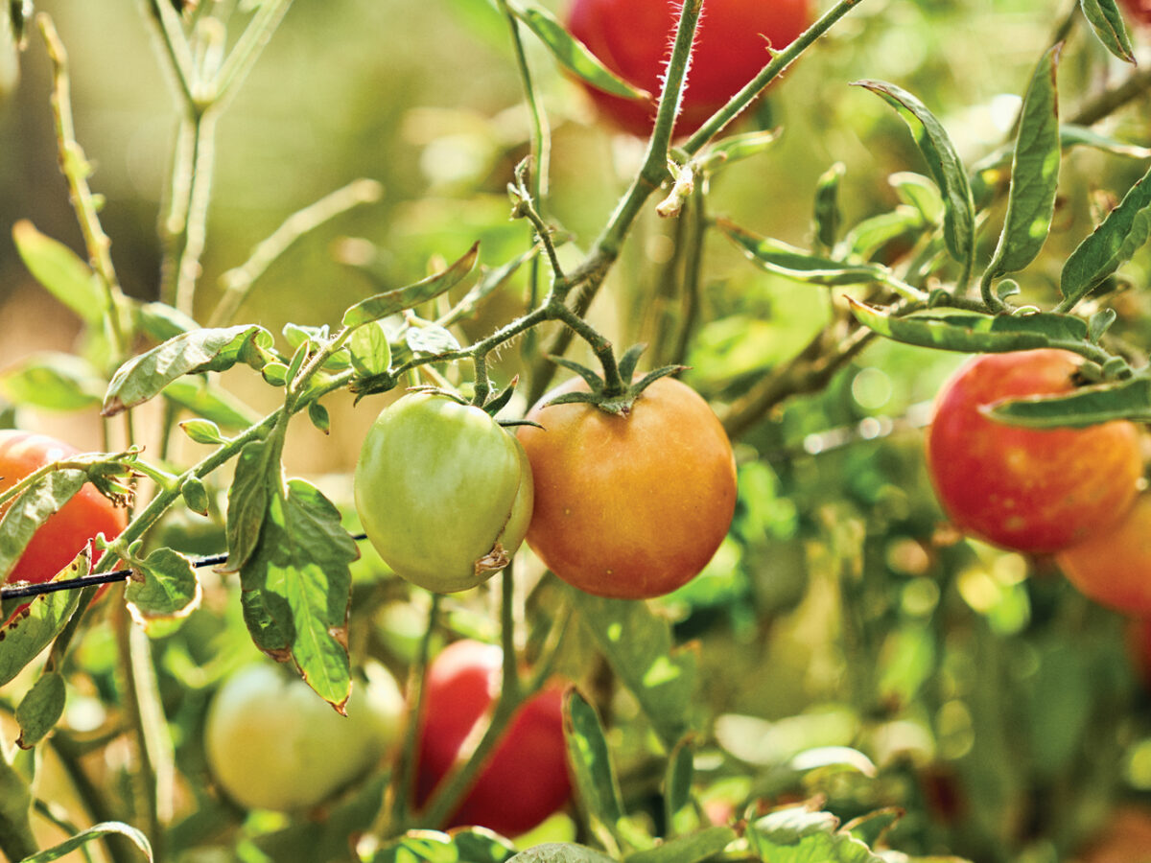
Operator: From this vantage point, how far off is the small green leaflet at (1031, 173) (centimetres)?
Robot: About 39.3 centimetres
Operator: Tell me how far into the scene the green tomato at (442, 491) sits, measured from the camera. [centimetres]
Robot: About 37.5 centimetres
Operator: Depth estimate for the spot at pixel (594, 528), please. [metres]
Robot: About 0.418 metres
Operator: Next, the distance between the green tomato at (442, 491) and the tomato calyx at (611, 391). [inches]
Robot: About 2.9 inches
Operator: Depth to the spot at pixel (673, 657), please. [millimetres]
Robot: About 514 millimetres
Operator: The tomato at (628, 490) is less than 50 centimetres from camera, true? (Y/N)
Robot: Y
